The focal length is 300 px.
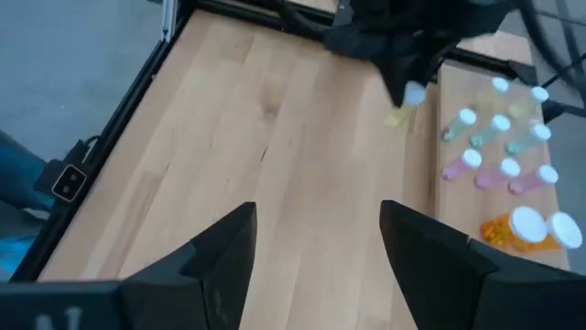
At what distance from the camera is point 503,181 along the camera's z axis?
0.434 metres

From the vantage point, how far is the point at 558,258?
43.0cm

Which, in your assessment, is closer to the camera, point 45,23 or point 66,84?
point 66,84

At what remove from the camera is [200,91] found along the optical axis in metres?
0.541

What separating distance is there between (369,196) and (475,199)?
0.161 m

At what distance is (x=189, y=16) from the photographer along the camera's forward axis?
617 mm

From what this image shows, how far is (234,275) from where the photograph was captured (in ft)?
0.249

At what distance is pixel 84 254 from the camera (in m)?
0.407

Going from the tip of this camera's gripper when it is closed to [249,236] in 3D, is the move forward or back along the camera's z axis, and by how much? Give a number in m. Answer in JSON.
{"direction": "back", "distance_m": 0.021}

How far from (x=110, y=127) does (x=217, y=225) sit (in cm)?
50.1

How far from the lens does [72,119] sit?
4.495ft

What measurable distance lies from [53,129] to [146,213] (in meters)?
1.280

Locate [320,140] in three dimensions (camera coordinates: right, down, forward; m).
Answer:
(0.049, -0.040, 0.524)

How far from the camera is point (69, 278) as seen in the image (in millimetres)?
392

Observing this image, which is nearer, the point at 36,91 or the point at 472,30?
the point at 472,30

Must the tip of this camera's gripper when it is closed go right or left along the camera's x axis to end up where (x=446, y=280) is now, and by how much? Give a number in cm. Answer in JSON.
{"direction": "right", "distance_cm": 2.5}

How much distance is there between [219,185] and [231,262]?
1.344 feet

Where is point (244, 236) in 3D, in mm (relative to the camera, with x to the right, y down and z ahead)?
(-13, 20, 82)

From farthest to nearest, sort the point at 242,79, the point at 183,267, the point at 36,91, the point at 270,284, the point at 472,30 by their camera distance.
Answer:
the point at 36,91 → the point at 242,79 → the point at 270,284 → the point at 472,30 → the point at 183,267

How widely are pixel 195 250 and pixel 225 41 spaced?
0.603 m

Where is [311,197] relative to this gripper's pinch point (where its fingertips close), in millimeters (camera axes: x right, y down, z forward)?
(21, 37, 368)

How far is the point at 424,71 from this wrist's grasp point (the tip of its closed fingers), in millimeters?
265

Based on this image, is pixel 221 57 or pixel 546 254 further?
pixel 221 57

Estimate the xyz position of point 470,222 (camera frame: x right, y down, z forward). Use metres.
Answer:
(0.266, 0.088, 0.439)

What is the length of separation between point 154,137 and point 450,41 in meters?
0.443

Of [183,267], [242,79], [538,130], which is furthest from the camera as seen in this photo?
[242,79]

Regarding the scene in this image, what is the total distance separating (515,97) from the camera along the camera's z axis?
56.3 cm
